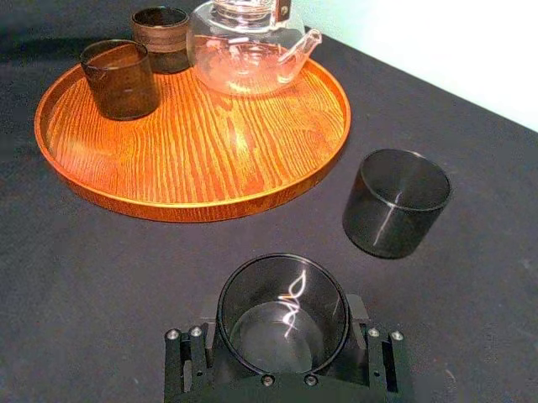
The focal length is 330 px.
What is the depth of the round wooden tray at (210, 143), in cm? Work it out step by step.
Actual size ~ 28.7 cm
Edges: (38, 145), (346, 139)
Size in pixels = sqrt((346 - 38)**2 + (145 - 139)**2) = 308 px
Depth = focal length * actual size / size in pixels = 330 * 28.7 / 308 = 30.8 cm
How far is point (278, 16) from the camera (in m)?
0.331
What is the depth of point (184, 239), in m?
0.259
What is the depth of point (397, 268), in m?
0.252
